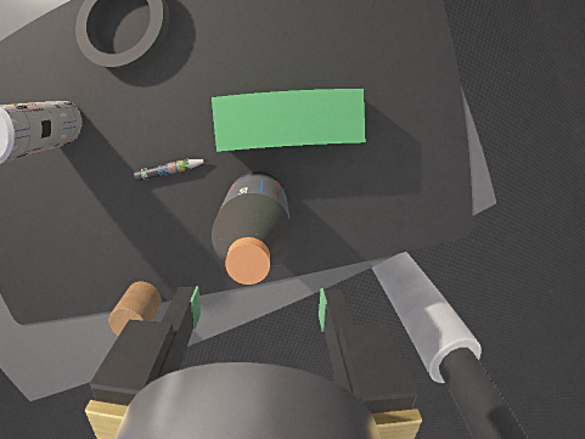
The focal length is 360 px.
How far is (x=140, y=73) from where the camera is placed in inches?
13.47

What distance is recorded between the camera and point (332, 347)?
0.479ft

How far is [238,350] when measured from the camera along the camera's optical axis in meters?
1.206

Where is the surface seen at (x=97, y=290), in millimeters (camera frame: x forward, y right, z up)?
(420, -261, -93)

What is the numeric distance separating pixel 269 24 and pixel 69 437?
2.063 m

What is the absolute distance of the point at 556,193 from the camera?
3.559 ft

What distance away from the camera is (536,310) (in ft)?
4.090

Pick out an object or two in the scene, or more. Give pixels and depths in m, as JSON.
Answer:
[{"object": "bottle", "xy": [253, 228], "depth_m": 0.255}, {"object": "can", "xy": [26, 129], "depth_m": 0.246}, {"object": "cylinder", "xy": [135, 305], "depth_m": 0.368}, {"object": "marker", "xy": [167, 169], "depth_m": 0.366}, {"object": "block", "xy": [288, 118], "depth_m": 0.324}]

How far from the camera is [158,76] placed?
0.345 metres

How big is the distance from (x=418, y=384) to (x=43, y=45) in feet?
5.202

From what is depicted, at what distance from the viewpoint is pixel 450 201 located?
1.340 ft

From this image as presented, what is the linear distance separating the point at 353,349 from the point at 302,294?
1.056 ft

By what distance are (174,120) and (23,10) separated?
26.7 centimetres

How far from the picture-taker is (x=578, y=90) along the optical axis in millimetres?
964

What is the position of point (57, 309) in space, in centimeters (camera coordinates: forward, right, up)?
(42.7, -34.2, -12.9)
